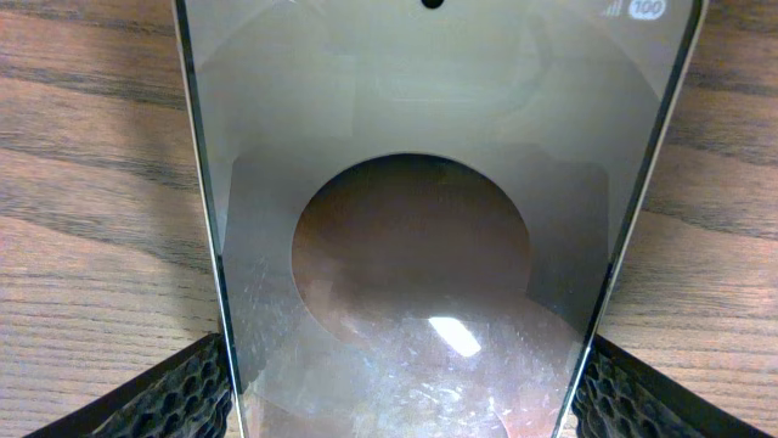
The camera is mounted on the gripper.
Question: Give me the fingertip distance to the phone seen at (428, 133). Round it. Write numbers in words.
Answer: Six centimetres.

